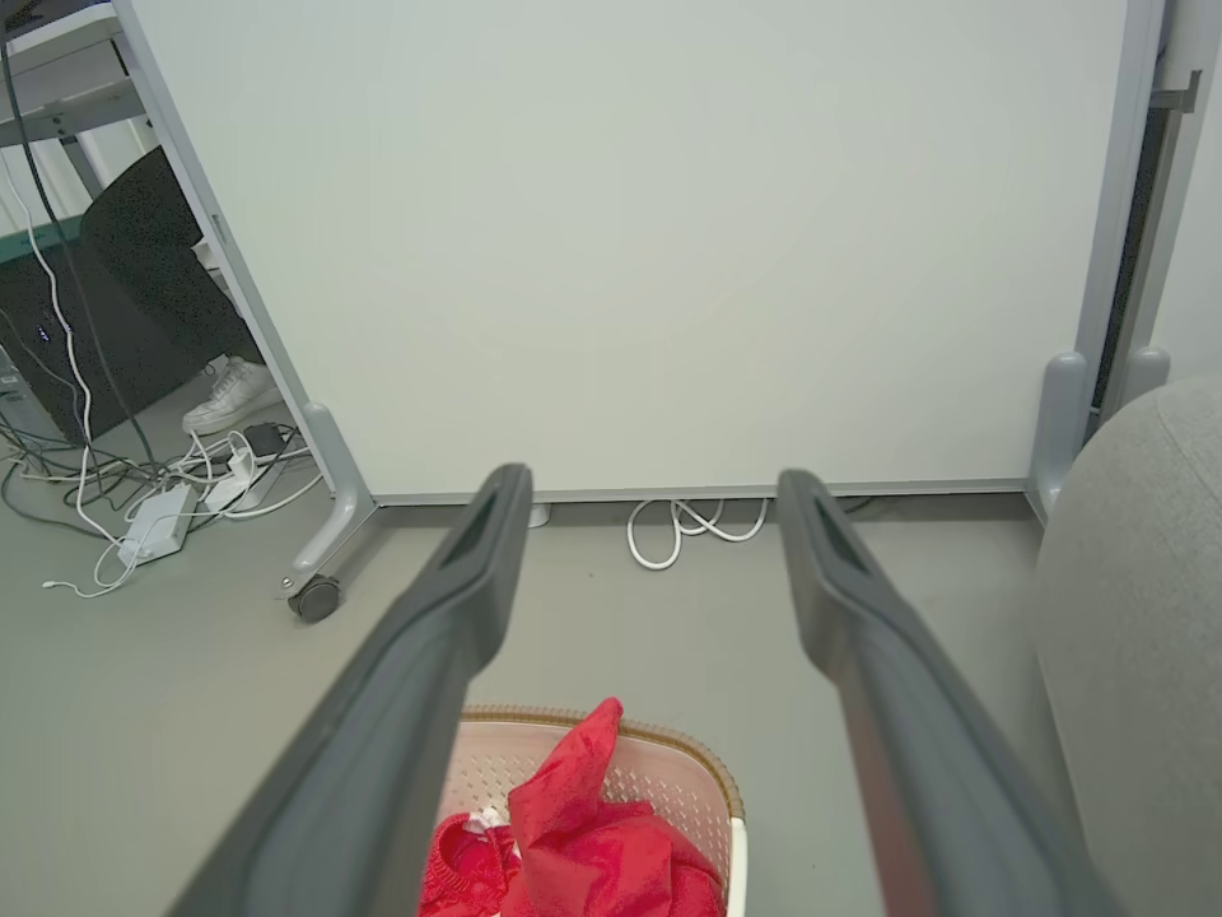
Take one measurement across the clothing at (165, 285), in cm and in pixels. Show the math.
Real span ≈ 43.3 cm
Endpoints: (115, 179), (202, 361)
Span in the image = √((202 − 115)² + (361 − 179)²) = 202 px
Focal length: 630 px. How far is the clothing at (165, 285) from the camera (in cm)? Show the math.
Distance from the camera = focal length × real span / span in the image = 630 × 43.3 / 202 = 135.0 cm
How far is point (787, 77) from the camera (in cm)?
56.6
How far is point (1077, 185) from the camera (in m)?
0.568
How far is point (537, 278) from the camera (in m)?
0.718
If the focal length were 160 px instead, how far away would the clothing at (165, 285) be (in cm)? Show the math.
Distance from the camera = focal length × real span / span in the image = 160 × 43.3 / 202 = 34.3 cm
